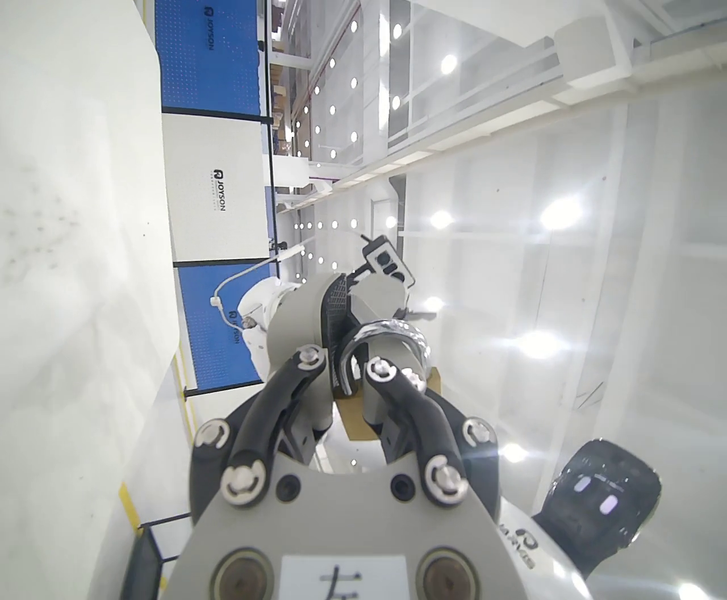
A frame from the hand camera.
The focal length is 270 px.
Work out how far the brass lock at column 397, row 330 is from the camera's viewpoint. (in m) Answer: 0.11 m.
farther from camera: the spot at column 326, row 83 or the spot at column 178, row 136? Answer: The spot at column 326, row 83.
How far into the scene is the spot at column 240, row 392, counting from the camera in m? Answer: 3.34 m.
